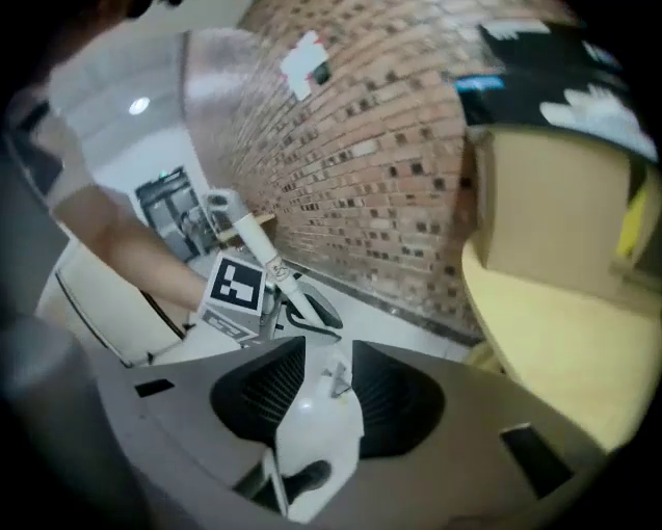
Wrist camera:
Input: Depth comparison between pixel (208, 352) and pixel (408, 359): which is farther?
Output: Pixel (208, 352) is deeper.
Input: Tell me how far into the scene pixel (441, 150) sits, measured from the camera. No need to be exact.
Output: It's roughly 40 centimetres from the lens.
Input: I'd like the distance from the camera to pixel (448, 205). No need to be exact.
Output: 49 centimetres from the camera.
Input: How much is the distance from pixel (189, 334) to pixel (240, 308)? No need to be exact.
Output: Just about 202 centimetres.
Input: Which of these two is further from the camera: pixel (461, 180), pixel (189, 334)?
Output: Pixel (189, 334) is further.
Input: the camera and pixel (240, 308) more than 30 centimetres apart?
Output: No
